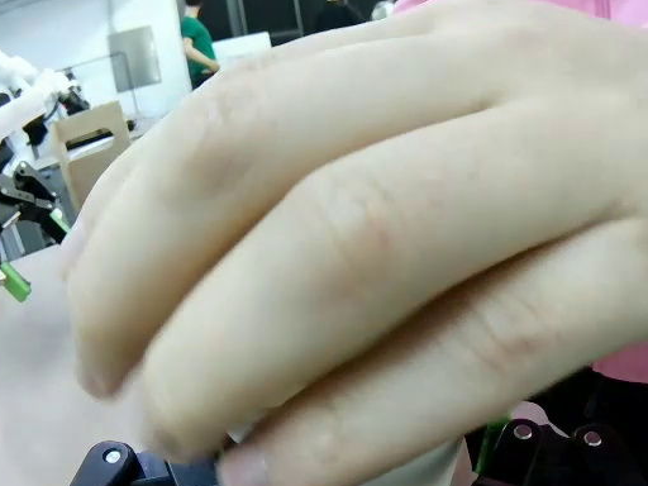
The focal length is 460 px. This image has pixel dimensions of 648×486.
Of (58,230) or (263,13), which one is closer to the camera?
(58,230)

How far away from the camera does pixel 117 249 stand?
6.9 cm

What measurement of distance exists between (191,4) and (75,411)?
443.6 centimetres

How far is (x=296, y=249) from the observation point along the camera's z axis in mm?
57

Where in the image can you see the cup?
[414,484]

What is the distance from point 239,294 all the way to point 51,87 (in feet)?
7.22

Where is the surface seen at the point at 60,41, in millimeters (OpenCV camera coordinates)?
(-3426, -2638, 4920)

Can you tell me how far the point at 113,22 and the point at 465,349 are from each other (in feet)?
21.16

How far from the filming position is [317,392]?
65 mm

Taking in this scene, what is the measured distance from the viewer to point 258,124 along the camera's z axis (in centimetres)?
6.4

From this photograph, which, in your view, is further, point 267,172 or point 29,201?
point 29,201

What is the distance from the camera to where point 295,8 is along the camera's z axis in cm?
575.4

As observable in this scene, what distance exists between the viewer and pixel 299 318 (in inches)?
2.30

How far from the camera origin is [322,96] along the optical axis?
0.06m

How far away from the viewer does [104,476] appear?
0.269 feet

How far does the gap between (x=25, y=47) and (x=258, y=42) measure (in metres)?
3.19

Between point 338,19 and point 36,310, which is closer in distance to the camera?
point 36,310

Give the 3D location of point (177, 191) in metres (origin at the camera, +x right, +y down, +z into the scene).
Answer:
(-0.021, -0.008, 0.065)
